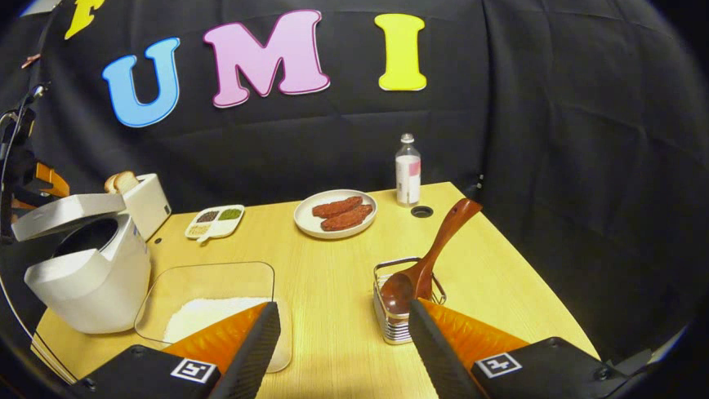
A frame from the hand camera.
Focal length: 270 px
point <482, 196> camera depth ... 105.0 cm
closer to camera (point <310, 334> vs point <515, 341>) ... Point <515, 341>
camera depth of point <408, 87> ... 79.4 cm
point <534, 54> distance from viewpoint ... 60.5 cm
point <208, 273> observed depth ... 42.5 cm
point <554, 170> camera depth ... 68.6 cm
